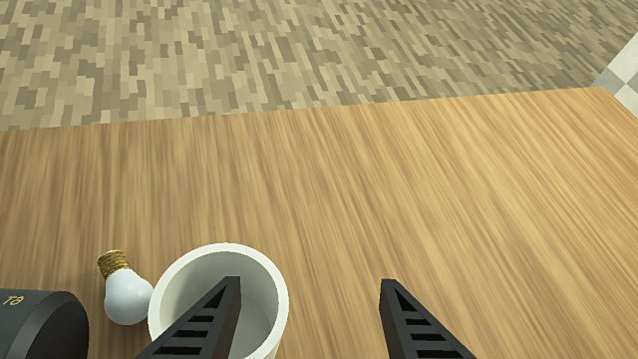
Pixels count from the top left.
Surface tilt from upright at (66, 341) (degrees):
0
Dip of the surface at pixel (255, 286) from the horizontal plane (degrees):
89
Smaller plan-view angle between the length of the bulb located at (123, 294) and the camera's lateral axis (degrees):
53
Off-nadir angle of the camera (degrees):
39
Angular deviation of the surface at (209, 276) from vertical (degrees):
1
